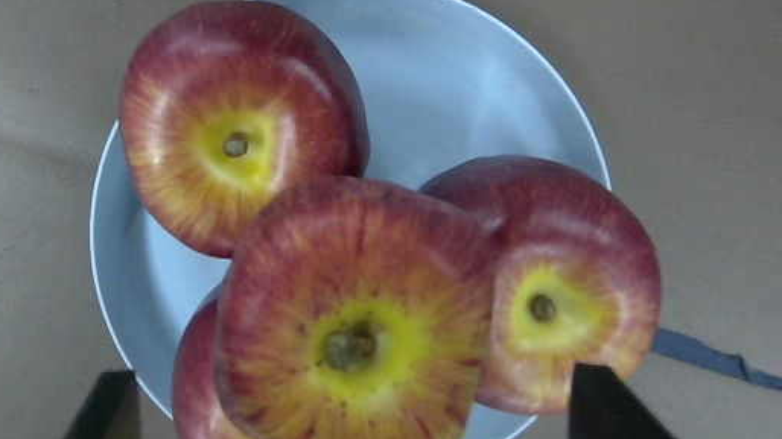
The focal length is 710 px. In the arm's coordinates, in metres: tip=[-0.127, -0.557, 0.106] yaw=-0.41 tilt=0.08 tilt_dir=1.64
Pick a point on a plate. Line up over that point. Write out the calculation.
Plate: at (455, 87)
Spot straight below the gripper: (350, 385)
Error right in the image ≈ 0.040 m
Error up in the image ≈ 0.070 m
Image right, in the arm's axes = (cos(yaw), sin(yaw)) = (cos(-0.41), sin(-0.41)) = (0.917, -0.399)
Image up, in the arm's axes = (-sin(yaw), cos(yaw)) = (0.399, 0.917)
Move = error right × image right + error up × image up = 0.040 × (0.917, -0.399) + 0.070 × (0.399, 0.917) = (0.065, 0.048) m
New position = tip + move = (-0.127, -0.557) + (0.065, 0.048) = (-0.062, -0.509) m
Length of the move = √(0.065² + 0.048²) = 0.081 m
Lined up before moving (within 0.02 m)? 0.081 ≥ 0.02, so no
